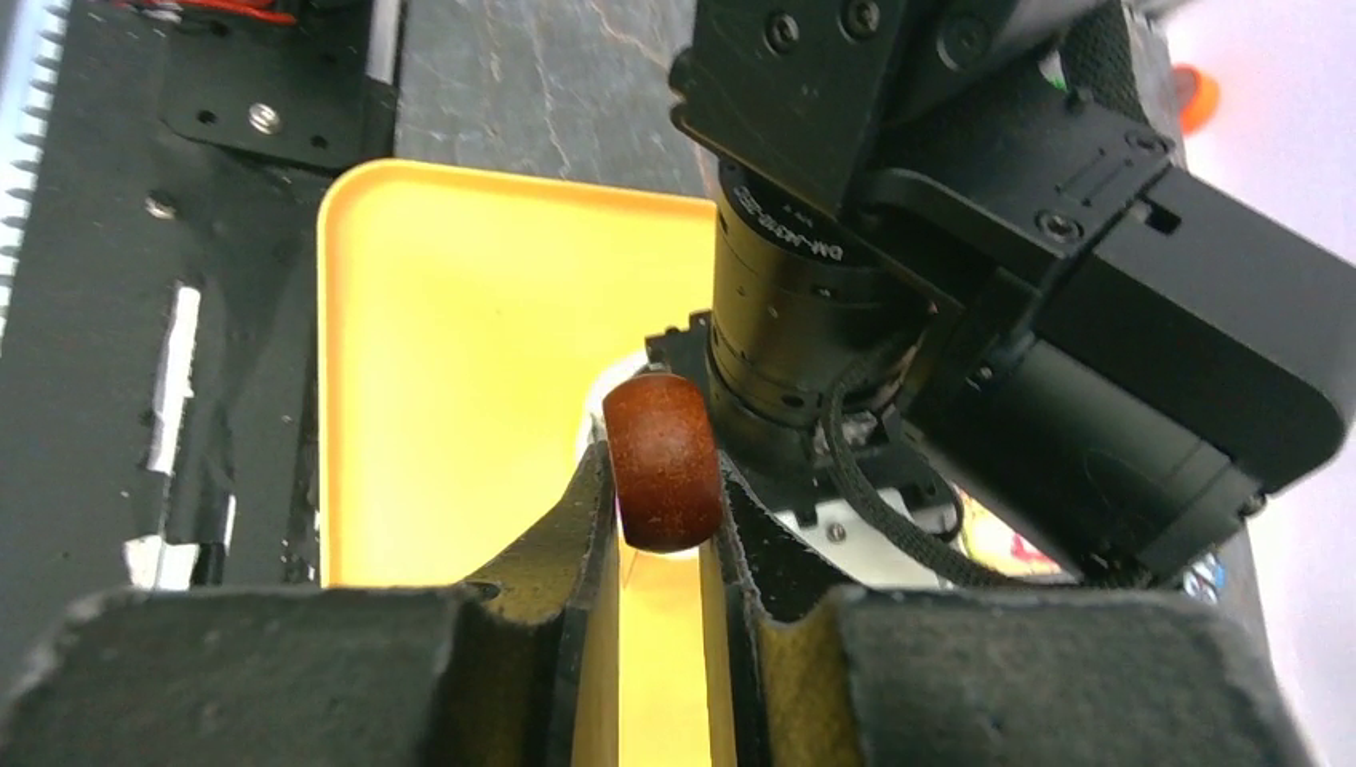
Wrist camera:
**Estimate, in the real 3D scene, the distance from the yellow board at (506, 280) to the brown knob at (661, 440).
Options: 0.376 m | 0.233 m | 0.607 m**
0.233 m

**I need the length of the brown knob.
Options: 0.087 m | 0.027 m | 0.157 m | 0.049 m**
0.027 m

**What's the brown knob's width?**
0.016 m

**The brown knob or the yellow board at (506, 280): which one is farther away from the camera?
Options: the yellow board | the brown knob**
the yellow board

